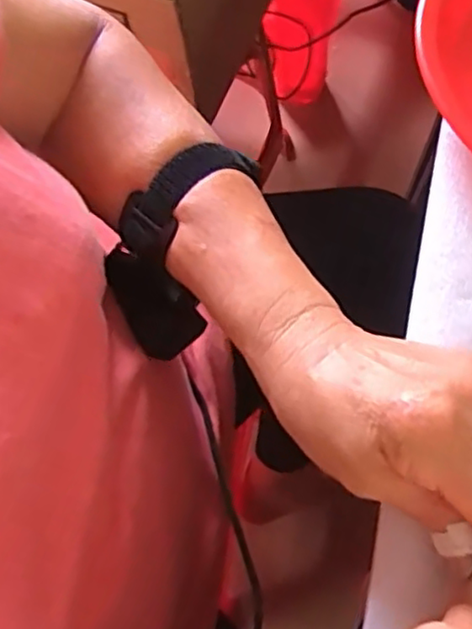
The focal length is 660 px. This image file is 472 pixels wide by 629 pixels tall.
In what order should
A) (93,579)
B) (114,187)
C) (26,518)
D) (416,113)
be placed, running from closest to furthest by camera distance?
1. (26,518)
2. (93,579)
3. (114,187)
4. (416,113)

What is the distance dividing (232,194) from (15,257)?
0.110 m

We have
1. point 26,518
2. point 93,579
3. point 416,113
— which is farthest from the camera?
point 416,113

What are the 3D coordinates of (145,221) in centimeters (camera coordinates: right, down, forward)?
(-4.6, -4.9, 34.2)

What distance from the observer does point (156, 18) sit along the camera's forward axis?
1.665ft

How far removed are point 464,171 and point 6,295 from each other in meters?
0.238

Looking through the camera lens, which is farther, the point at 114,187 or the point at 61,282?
the point at 114,187

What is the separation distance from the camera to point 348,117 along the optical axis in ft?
3.858

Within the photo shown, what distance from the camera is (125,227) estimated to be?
35.0 cm

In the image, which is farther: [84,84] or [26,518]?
[84,84]

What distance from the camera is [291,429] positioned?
0.955 feet

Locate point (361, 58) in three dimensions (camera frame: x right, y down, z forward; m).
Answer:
(0.233, -0.479, 1.161)

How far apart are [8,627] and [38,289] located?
120 mm

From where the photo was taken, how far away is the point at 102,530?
0.320 metres

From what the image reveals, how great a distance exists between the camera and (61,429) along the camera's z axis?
0.948 feet

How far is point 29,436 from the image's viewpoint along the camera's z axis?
27.2 centimetres

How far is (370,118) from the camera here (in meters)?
1.158

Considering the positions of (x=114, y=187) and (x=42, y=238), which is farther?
(x=114, y=187)

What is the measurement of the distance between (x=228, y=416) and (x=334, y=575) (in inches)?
26.55

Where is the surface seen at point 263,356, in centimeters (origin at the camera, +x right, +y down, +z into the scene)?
(1.3, 1.8, 29.8)

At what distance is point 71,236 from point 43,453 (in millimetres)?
90

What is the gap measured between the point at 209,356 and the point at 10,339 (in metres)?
0.263

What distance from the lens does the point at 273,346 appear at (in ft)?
0.971
